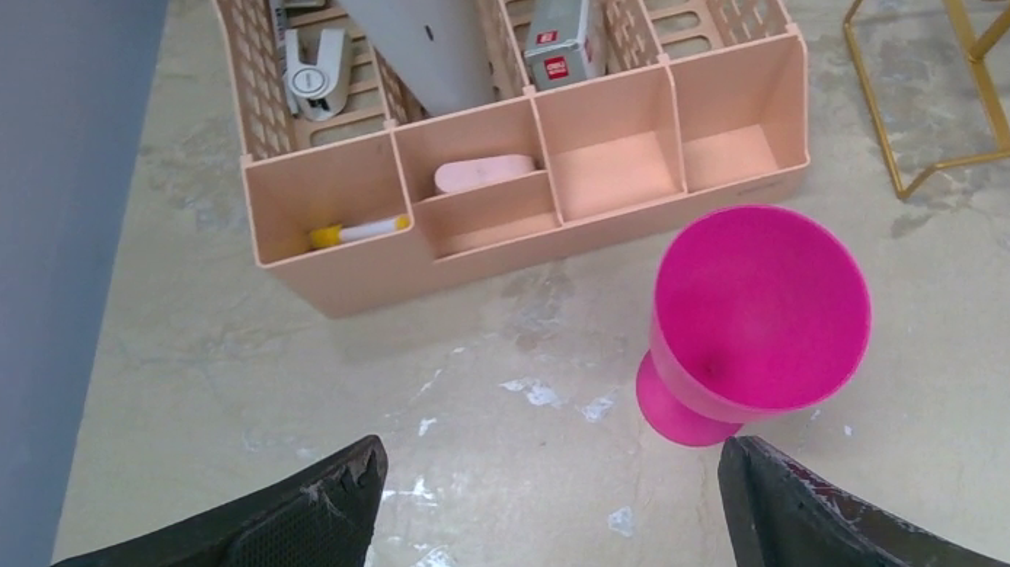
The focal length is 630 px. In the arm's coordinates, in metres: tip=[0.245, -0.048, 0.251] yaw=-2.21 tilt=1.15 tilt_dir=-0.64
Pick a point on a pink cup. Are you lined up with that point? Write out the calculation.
Pink cup: pixel (763, 308)
Where the gripper would land if it went straight down: (583, 508)
Error right in the image ≈ 0.087 m
Error up in the image ≈ 0.087 m
Image right, in the arm's axes = (cos(yaw), sin(yaw)) = (cos(-2.21), sin(-2.21)) = (-0.597, -0.803)
Image up, in the arm's axes = (-sin(yaw), cos(yaw)) = (0.803, -0.597)
Move = error right * image right + error up * image up = 0.087 * (-0.597, -0.803) + 0.087 * (0.803, -0.597) = (0.018, -0.122) m
Goal = tip + move = (0.245, -0.048) + (0.018, -0.122) = (0.263, -0.170) m
Distance to move = sqrt(0.018^2 + (-0.122)^2) = 0.123 m
Lined up (within 0.02 m)? 0.123 >= 0.02, so no
